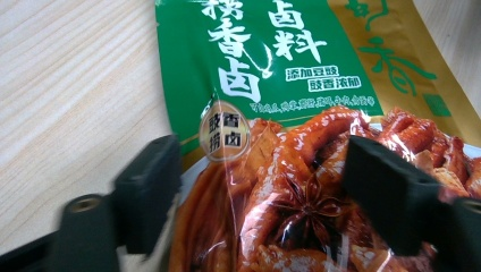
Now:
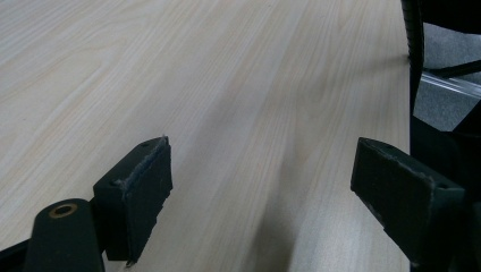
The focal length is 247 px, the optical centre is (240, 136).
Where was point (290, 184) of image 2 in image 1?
out of view
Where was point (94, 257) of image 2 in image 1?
on the gripper
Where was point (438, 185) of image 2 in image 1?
on the gripper
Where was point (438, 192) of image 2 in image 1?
on the gripper
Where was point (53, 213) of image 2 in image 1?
on the gripper
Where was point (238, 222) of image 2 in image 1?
out of view
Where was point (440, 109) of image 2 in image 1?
out of view
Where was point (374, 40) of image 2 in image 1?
out of view
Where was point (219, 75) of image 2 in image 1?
hidden
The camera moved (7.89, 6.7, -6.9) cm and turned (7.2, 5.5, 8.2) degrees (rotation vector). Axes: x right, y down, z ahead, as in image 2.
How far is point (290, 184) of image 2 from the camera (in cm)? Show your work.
Same point in image 1: out of view, so can't triangulate
Depth ≈ 14.6 cm
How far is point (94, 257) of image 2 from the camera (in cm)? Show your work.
Same point in image 1: it moves with the camera, so can't triangulate
Depth ≈ 4.8 cm
